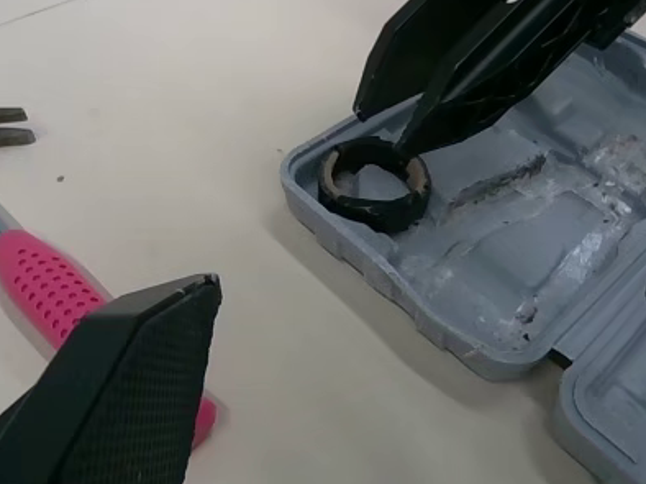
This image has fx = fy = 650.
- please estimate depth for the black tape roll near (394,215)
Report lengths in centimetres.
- 24.2 centimetres
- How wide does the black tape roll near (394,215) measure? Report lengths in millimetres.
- 43 millimetres
